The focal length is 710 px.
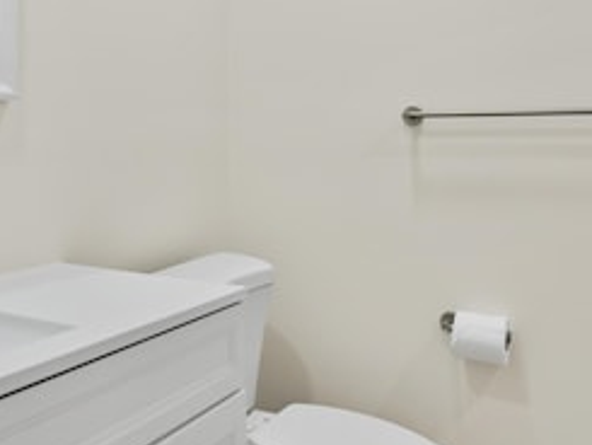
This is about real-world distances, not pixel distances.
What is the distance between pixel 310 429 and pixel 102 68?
1028mm

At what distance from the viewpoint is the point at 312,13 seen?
2.16 metres

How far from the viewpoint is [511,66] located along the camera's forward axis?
198 centimetres

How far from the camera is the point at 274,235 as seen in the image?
2.26m

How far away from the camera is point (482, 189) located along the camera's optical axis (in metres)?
2.03

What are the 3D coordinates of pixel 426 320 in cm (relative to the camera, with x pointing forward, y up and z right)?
(211, -26, 33)

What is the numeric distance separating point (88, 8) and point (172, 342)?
883 millimetres

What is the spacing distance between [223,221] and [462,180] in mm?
728

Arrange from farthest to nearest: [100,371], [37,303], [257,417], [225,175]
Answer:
[225,175], [257,417], [37,303], [100,371]

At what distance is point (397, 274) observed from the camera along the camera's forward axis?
6.99 ft

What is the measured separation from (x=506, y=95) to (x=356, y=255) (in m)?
0.59

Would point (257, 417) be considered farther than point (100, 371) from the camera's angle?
Yes

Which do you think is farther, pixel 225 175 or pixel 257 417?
pixel 225 175

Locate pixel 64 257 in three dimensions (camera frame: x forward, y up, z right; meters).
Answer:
(1.59, -0.08, -0.54)

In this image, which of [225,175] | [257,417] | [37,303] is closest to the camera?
[37,303]

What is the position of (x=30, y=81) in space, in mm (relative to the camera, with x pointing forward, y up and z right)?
(1452, 311, -584)

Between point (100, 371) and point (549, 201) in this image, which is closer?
point (100, 371)

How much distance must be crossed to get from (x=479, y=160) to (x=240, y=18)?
84 centimetres

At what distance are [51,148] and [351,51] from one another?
99 centimetres

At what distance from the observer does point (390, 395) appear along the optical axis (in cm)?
217

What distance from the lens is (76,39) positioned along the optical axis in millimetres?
1583

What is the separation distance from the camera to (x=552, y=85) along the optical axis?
1.95m

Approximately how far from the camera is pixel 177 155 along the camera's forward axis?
2019mm
